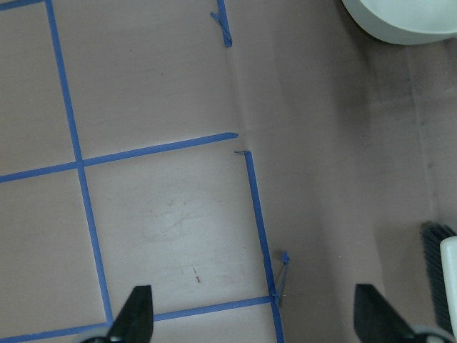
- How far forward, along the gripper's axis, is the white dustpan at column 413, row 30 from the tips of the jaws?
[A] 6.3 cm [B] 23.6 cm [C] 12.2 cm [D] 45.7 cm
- [B]
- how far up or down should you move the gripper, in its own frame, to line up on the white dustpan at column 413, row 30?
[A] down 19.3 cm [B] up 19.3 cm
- [B]
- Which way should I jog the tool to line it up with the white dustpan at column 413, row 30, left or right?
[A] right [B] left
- [A]
